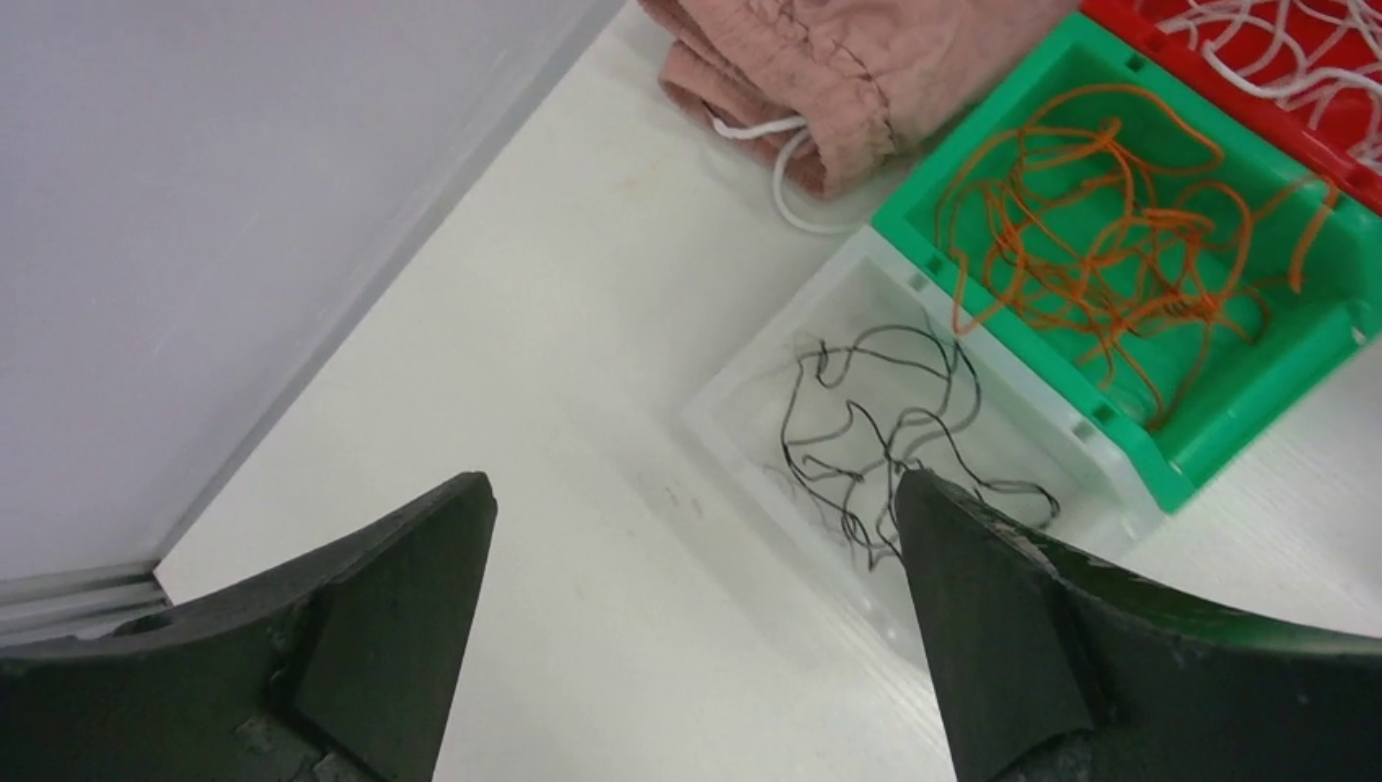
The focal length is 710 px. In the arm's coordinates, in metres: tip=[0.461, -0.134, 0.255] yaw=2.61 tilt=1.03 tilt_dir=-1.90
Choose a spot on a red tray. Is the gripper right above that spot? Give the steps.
Red tray: pixel (1317, 147)
Spot straight below the gripper: (840, 475)
Error right in the image ≈ 0.188 m
Error up in the image ≈ 0.120 m
Image right, in the arm's axes = (cos(yaw), sin(yaw)) = (cos(2.61), sin(2.61)) = (-0.862, 0.507)
Image up, in the arm's axes = (-sin(yaw), cos(yaw)) = (-0.507, -0.862)
Move = error right × image right + error up × image up = 0.188 × (-0.862, 0.507) + 0.120 × (-0.507, -0.862) = (-0.223, -0.008) m
New position = tip + move = (0.461, -0.134) + (-0.223, -0.008) = (0.238, -0.142) m
Distance to move = √((-0.223)² + (-0.008)²) = 0.223 m
Lined up (within 0.02 m)? 0.223 ≥ 0.02, so no
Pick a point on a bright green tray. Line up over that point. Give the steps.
Bright green tray: pixel (1258, 375)
Spot straight below the gripper: (840, 475)
Error right in the image ≈ 0.178 m
Error up in the image ≈ 0.041 m
Image right, in the arm's axes = (cos(yaw), sin(yaw)) = (cos(2.61), sin(2.61)) = (-0.862, 0.507)
Image up, in the arm's axes = (-sin(yaw), cos(yaw)) = (-0.507, -0.862)
Move = error right × image right + error up × image up = 0.178 × (-0.862, 0.507) + 0.041 × (-0.507, -0.862) = (-0.174, 0.055) m
New position = tip + move = (0.461, -0.134) + (-0.174, 0.055) = (0.287, -0.079) m
Distance to move = √((-0.174)² + 0.055²) = 0.182 m
Lined up to begin with (within 0.02 m)? 0.182 ≥ 0.02, so no
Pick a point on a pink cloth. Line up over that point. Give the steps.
Pink cloth: pixel (871, 65)
Spot straight below the gripper: (840, 475)
Error right in the image ≈ 0.027 m
Error up in the image ≈ 0.195 m
Image right, in the arm's axes = (cos(yaw), sin(yaw)) = (cos(2.61), sin(2.61)) = (-0.862, 0.507)
Image up, in the arm's axes = (-sin(yaw), cos(yaw)) = (-0.507, -0.862)
Move = error right × image right + error up × image up = 0.027 × (-0.862, 0.507) + 0.195 × (-0.507, -0.862) = (-0.122, -0.154) m
New position = tip + move = (0.461, -0.134) + (-0.122, -0.154) = (0.339, -0.288) m
Distance to move = √((-0.122)² + (-0.154)²) = 0.196 m
Lined up to begin with (within 0.02 m)? 0.196 ≥ 0.02, so no
